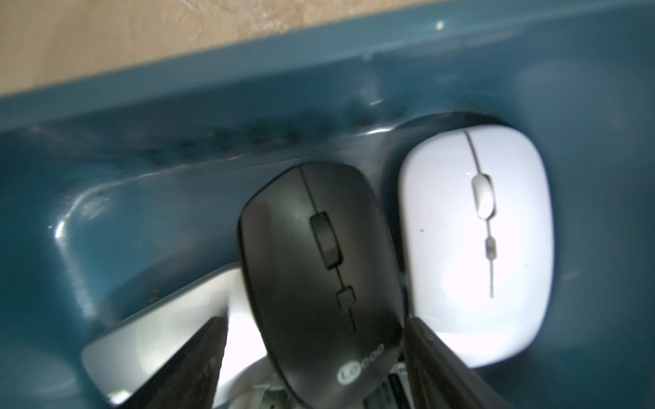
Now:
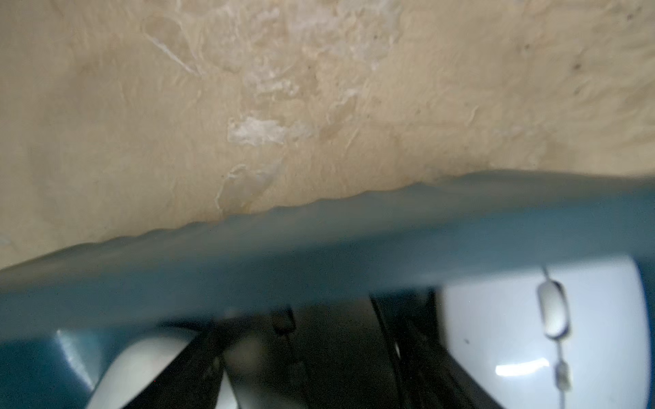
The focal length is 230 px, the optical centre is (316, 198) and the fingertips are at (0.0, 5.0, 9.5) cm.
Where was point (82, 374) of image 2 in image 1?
[83, 301]
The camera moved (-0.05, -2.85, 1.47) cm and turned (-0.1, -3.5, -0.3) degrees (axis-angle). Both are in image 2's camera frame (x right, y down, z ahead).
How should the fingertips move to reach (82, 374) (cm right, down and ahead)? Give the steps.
Same point in image 1: (83, 301)
Lens distortion: small
Corrected for the turn = (83, 301) rotated by (0.1, 3.5, 0.3) degrees = (110, 294)
Shift in y = 294 − 374 = -80 px
Pixels from centre = 294 − 198 = 96 px
Depth = (focal length × move down − pixels from centre × move ahead) / shift = (230 × (-2.85) − 96 × 1.47) / (-80) = (-655.5 − 141.12) / (-80) = -796.62 / (-80) = 10.0 cm
Right of the camera ≈ -10.2 cm
Down from the camera ≈ 7.2 cm
From the fingertips = (right, down, depth) − fingertips = (-10.2, 7.2, 10.0) − (0.0, 5.0, 9.5) = (-10.2, 2.2, 0.5) cm
Would closing now pinch that exact spot? no
